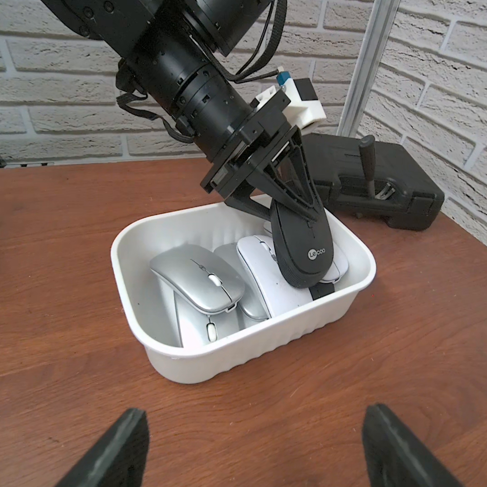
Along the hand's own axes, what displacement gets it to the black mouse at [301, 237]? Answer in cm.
3.9 cm right, 3.2 cm down and 20.5 cm forward.
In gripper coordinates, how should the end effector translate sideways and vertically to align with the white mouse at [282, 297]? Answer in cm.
2.3 cm right and 8.5 cm down.
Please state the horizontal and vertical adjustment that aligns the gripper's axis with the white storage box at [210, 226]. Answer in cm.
5.7 cm left and 4.4 cm down.
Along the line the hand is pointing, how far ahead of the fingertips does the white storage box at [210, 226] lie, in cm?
26.1 cm.
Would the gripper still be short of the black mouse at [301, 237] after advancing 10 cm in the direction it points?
Yep.
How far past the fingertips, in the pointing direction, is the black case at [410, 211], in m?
0.376 m.
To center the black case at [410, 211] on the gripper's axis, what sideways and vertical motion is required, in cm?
22.6 cm right and 6.7 cm down.
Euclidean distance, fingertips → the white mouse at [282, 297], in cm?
20.8 cm.
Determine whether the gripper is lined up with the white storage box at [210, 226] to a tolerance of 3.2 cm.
Nope.
